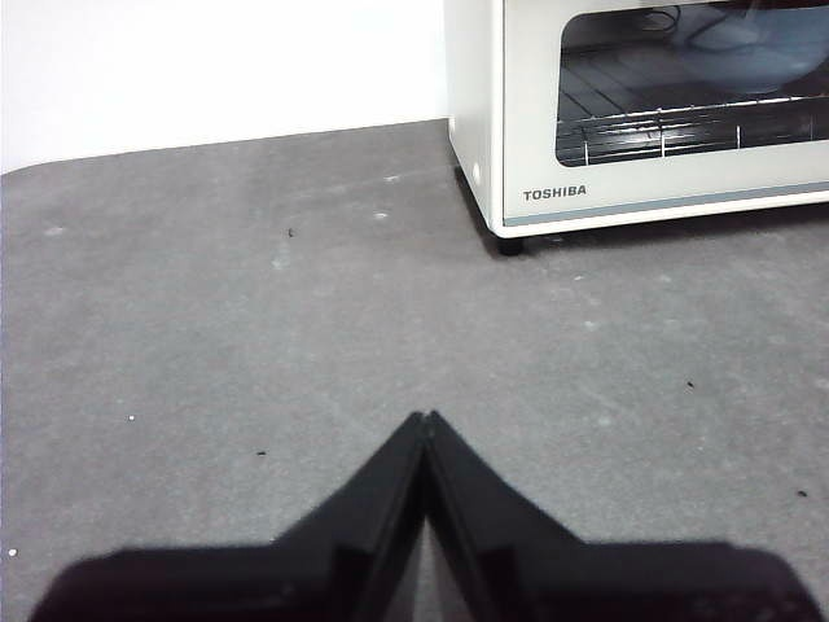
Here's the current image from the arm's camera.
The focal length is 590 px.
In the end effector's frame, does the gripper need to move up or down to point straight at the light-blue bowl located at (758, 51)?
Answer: Shift up.
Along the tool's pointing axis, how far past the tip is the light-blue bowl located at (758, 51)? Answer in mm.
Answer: 277 mm more.
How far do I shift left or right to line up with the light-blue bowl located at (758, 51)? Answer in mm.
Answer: Approximately 197 mm right.
